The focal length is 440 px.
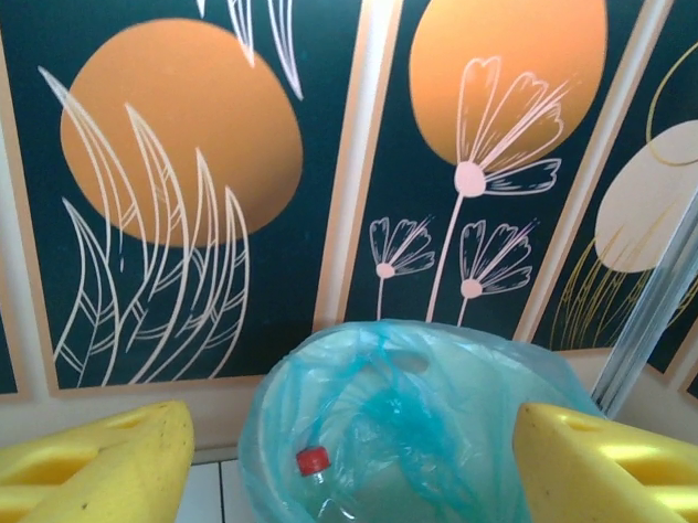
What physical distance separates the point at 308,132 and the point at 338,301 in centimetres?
22.6

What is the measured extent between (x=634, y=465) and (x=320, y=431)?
39.1cm

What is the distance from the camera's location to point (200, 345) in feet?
1.818

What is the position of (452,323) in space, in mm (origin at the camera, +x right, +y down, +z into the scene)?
(158, 96, 670)

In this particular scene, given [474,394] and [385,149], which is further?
[385,149]

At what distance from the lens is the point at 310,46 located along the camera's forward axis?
0.435m

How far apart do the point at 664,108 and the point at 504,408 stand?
497 millimetres

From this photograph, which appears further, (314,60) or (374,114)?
(374,114)

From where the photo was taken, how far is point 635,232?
2.300 feet

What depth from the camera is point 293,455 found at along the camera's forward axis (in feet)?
1.282

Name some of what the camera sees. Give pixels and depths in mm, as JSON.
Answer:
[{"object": "blue-green bag", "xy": [437, 382], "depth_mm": 439}, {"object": "red-capped bottle", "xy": [314, 462], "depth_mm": 419}]

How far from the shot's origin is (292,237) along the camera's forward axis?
20.63 inches

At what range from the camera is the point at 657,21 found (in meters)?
0.537

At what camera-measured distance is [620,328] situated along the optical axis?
0.809 metres

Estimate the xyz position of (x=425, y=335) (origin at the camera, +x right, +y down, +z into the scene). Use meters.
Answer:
(0.075, 0.073, 0.428)

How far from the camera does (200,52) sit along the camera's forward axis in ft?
1.339

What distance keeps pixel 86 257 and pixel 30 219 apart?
6.2 centimetres
